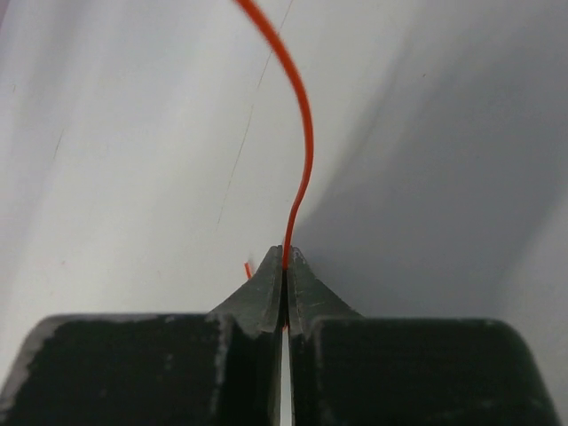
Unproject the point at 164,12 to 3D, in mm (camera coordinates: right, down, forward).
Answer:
(-83, -136, 230)

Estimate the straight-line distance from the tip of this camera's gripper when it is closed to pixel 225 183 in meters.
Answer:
0.056

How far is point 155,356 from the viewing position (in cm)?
3.2

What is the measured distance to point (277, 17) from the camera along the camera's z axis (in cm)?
17.7

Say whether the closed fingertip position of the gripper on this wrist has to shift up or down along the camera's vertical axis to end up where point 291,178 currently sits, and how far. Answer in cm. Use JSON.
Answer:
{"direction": "up", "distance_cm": 3.4}

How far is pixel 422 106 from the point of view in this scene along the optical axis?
13.2 cm

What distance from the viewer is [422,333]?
0.110ft

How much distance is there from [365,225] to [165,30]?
190 millimetres

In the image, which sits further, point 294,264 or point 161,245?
point 161,245

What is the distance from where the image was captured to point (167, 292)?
7.66 inches

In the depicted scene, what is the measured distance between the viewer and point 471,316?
0.375 ft

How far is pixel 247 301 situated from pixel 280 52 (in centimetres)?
13.3

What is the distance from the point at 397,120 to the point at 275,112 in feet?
0.199

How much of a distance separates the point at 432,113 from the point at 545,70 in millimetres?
36

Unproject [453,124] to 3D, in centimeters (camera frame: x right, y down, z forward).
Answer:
(6.0, -3.3, 12.5)

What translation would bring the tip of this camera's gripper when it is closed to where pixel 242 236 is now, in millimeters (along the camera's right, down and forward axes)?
(-21, -6, 21)

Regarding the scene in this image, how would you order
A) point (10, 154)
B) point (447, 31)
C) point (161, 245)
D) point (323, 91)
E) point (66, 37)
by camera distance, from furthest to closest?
point (10, 154), point (66, 37), point (161, 245), point (323, 91), point (447, 31)

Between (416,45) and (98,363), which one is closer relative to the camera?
(98,363)

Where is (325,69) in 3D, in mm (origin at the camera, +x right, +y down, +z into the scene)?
(17, -66, 157)

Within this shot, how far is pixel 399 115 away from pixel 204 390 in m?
0.130

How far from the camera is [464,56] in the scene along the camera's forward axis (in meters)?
0.126

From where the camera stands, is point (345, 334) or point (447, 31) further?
point (447, 31)

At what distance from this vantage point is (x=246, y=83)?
7.17 inches

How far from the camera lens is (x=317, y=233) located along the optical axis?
14.9 cm

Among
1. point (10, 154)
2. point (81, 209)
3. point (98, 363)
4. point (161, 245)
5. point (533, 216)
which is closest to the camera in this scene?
point (98, 363)

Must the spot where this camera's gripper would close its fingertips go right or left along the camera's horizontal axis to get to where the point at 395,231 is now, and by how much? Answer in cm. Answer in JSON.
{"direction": "right", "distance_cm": 4.2}

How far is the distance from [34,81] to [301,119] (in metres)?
0.316
